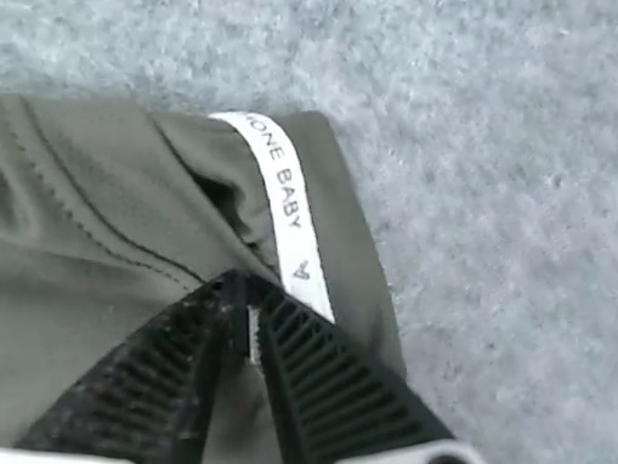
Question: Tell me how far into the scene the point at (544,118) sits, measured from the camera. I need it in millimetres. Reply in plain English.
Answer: Estimated at 139 mm.

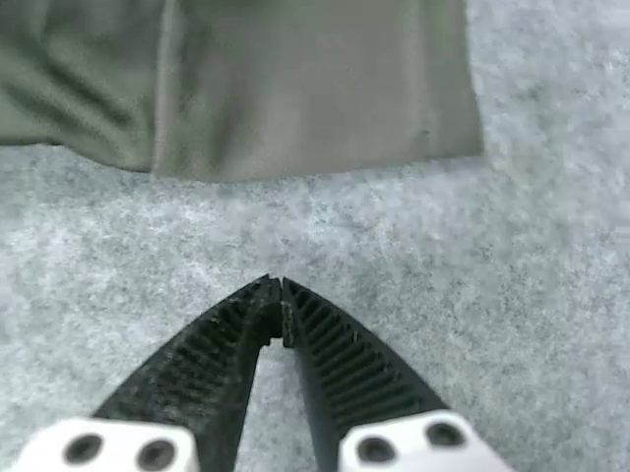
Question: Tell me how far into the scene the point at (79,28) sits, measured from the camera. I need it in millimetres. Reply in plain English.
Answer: Estimated at 137 mm.

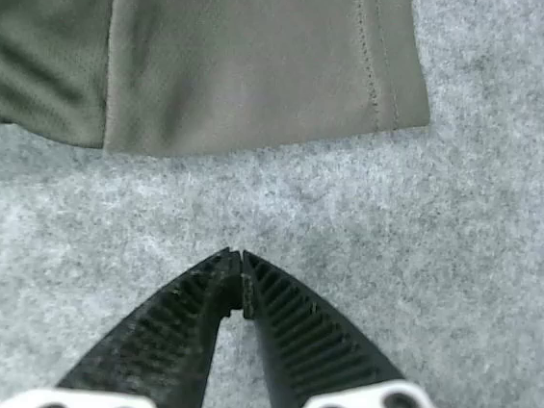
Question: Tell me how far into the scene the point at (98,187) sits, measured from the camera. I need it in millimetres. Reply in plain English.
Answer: Estimated at 136 mm.

